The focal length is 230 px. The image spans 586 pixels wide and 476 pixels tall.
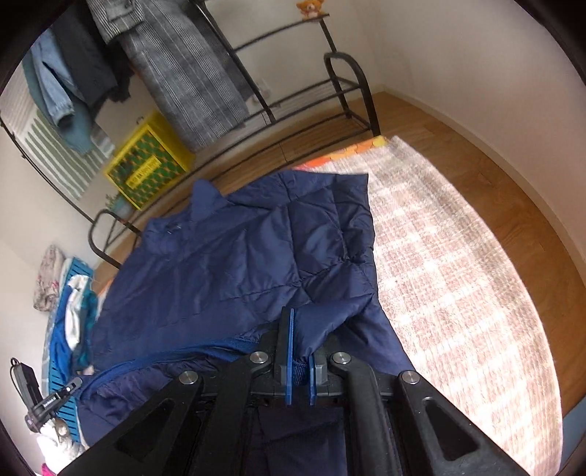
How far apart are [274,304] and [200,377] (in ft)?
0.485

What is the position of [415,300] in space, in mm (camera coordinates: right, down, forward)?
(115, 44, 191)

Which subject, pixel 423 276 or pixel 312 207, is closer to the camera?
pixel 423 276

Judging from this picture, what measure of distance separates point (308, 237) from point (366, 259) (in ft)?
0.224

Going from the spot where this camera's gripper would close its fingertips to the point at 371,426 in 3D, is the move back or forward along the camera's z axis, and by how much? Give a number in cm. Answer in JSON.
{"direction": "back", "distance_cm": 8.3}

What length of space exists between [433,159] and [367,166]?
21.51 inches

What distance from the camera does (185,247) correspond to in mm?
340

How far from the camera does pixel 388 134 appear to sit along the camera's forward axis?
2.601ft

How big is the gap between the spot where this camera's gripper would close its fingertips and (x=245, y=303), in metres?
0.110

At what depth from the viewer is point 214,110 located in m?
0.566

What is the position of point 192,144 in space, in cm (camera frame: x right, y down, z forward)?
(-31.8, -34.4, 59.1)

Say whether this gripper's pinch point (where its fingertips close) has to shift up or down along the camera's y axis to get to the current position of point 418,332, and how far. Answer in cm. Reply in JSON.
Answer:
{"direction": "down", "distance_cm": 3.4}

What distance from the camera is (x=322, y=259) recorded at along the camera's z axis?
220mm

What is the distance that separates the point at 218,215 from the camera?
13.28 inches

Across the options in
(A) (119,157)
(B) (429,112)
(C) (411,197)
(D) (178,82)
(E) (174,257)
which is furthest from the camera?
(B) (429,112)

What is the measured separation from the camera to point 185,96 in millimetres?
484

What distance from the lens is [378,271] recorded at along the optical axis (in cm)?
22.2

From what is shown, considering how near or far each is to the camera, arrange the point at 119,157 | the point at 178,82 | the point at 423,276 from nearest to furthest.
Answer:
the point at 423,276 → the point at 178,82 → the point at 119,157

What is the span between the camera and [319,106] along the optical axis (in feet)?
3.280

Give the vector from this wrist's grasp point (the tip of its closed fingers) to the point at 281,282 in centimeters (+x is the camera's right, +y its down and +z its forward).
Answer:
(-1.4, -0.9, 9.4)

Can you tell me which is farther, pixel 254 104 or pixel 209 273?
pixel 254 104

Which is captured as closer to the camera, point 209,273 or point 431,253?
point 431,253

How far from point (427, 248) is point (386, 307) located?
0.257 ft

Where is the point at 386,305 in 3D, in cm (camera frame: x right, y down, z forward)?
(8.7, 4.8, 20.0)

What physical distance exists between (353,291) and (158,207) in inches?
54.03

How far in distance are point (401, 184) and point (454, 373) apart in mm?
232

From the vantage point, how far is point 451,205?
217mm
